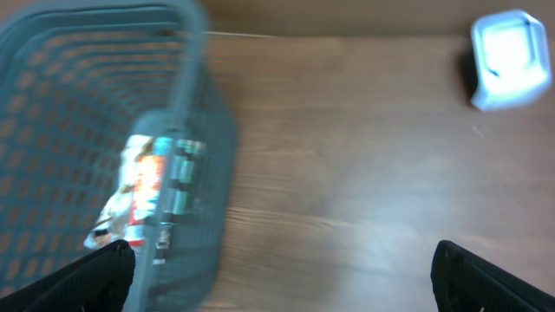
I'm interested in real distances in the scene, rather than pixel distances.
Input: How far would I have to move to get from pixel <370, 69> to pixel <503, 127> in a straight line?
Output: 25 centimeters
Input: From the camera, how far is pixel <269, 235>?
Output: 50 centimeters
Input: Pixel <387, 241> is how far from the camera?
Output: 46 centimeters
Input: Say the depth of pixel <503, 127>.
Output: 48 centimeters
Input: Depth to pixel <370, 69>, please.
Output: 56 centimeters
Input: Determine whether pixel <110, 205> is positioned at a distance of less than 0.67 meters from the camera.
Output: yes
